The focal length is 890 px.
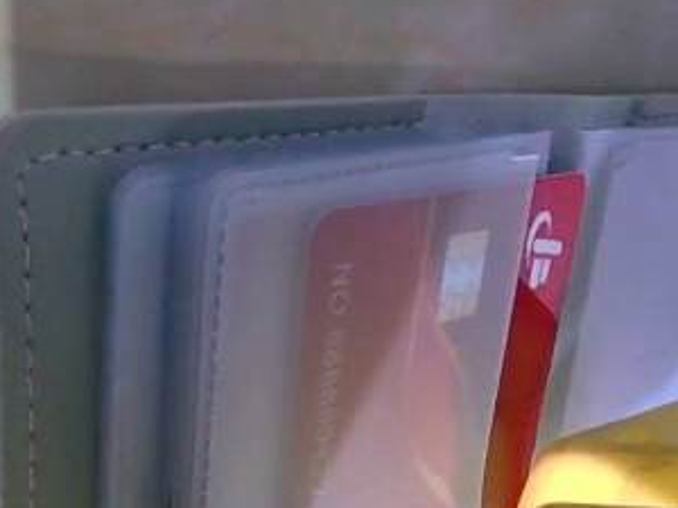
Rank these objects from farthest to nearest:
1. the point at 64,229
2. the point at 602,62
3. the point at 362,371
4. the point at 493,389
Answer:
1. the point at 602,62
2. the point at 493,389
3. the point at 362,371
4. the point at 64,229

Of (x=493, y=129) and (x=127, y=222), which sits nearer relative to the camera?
(x=127, y=222)

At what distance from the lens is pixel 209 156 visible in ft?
0.272

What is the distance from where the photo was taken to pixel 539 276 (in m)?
0.122

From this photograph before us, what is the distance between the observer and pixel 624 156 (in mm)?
134

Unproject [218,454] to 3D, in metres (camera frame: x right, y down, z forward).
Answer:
(-0.012, 0.019, 0.084)

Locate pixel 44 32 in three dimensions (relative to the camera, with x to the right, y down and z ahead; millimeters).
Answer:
(-25, -19, 75)

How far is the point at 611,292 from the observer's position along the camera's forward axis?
0.467 ft

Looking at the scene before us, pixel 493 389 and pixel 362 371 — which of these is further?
pixel 493 389

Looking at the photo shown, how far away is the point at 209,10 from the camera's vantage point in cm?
8.7

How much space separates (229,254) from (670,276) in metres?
0.101

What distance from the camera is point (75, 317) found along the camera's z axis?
0.075m

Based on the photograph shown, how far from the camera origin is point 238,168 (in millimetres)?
81

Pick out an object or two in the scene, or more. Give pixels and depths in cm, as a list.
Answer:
- grey-blue card holder (41, 382): 7.5 cm

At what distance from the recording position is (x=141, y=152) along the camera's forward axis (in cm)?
7.8

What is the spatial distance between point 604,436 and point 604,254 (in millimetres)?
27
